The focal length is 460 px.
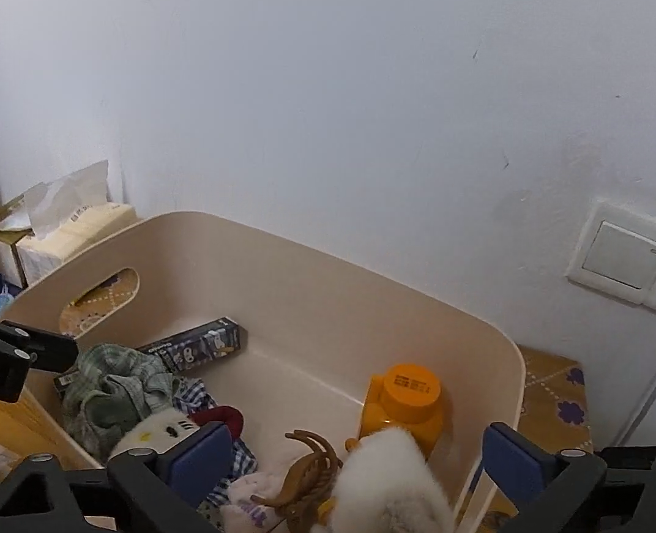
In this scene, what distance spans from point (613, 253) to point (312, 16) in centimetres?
32.5

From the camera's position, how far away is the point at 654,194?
12.45 inches

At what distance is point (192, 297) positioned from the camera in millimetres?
363

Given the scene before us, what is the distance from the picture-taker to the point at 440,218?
39.7 centimetres

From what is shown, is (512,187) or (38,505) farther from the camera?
(512,187)

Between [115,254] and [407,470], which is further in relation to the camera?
[115,254]

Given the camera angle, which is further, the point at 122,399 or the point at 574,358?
the point at 574,358

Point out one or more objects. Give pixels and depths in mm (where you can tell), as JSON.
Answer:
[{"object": "pale sock", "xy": [253, 506], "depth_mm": 218}, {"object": "fluffy white toy", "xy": [397, 491]}, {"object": "orange bottle", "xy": [406, 405], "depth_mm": 251}]

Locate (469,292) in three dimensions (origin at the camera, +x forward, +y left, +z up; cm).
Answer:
(41.4, -13.3, -2.3)

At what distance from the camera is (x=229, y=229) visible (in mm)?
323

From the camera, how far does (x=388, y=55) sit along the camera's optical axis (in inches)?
13.71

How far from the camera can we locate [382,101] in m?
0.370

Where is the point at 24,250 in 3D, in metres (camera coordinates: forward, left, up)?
(0.392, 0.312, 0.025)

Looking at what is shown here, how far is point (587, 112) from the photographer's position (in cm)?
31.3

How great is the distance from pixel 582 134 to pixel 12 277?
1.807ft

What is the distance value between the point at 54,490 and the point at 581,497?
9.6 centimetres

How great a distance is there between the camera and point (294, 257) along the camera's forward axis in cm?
30.6

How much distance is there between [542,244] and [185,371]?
1.041 feet
